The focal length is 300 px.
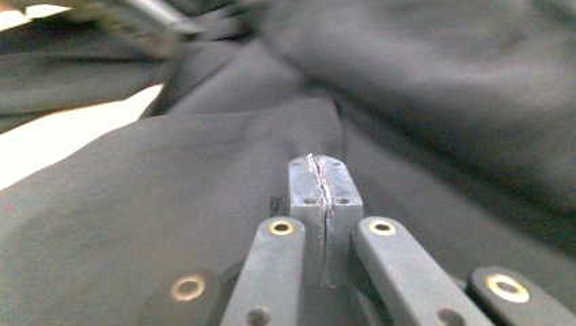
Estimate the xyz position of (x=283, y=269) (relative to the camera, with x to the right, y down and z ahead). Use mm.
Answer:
(-1, 21, 57)

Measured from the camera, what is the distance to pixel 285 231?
2.75 inches

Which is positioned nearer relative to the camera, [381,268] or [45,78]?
[381,268]

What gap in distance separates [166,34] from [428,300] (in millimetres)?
148

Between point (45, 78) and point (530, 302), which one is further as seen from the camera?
point (45, 78)

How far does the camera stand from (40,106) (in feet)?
0.550

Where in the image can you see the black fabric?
(169, 204)

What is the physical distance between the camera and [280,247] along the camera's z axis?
0.209 ft

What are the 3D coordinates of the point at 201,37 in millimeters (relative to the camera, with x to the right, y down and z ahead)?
(-49, -72, 169)

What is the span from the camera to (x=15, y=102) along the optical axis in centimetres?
16.7

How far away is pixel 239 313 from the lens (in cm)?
4.8

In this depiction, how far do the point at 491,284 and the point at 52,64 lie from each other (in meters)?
0.235

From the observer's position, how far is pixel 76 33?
183 millimetres

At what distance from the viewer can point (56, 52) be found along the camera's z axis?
18.1 cm

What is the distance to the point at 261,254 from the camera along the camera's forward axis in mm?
62

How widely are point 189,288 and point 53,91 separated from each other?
178 mm
